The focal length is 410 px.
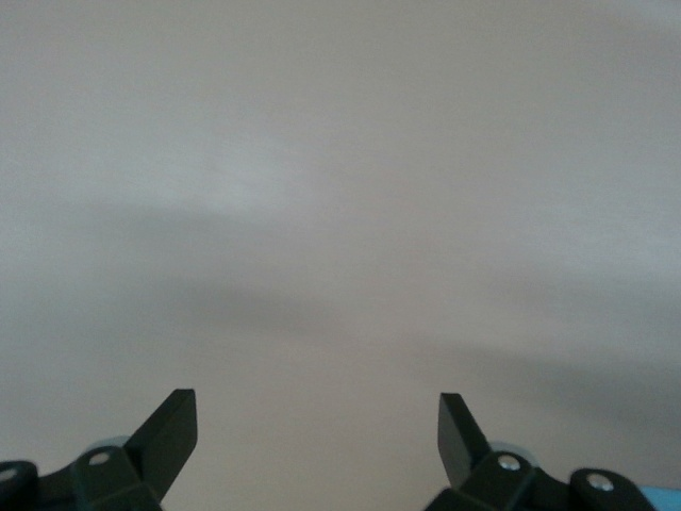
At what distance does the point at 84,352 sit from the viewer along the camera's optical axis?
433mm

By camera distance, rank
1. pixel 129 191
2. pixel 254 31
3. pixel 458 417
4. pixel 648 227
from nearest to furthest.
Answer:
1. pixel 458 417
2. pixel 648 227
3. pixel 254 31
4. pixel 129 191

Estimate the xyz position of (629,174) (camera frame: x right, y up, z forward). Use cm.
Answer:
(23.1, 7.0, 33.1)

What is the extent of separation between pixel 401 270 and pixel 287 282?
10.7cm

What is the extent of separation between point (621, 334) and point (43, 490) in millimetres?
388

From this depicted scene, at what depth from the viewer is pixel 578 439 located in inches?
13.81

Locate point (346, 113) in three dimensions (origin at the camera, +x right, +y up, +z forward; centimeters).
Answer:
(0.2, 13.1, 36.8)

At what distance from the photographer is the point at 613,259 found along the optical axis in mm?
337

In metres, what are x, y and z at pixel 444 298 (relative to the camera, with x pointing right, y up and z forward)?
(0.088, -0.034, 0.363)

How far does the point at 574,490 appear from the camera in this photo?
0.096 metres

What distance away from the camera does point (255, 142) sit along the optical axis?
1.263 feet

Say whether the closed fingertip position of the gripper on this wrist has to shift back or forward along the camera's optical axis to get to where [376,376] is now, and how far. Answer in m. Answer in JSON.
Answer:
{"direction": "forward", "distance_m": 0.214}

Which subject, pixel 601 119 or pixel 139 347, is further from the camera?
pixel 139 347

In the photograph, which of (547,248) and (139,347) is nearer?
(547,248)

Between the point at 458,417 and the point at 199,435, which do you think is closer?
the point at 458,417

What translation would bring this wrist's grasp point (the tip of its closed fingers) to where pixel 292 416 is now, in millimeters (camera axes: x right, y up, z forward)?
(-39, -88, 231)

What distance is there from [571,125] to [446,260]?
0.150m

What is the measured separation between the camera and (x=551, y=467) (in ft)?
1.168

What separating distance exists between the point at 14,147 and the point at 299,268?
1.101ft

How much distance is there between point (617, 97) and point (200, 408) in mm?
467

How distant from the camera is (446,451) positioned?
13.8 centimetres

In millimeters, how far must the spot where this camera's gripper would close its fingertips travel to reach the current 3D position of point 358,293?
216

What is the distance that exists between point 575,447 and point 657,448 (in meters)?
0.063

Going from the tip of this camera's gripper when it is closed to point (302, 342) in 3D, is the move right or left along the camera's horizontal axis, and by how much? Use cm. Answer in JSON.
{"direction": "left", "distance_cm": 2.8}

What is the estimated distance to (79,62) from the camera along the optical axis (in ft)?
1.353

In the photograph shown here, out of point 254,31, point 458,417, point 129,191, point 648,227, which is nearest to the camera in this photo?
point 458,417

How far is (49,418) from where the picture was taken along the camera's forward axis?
1.464 feet
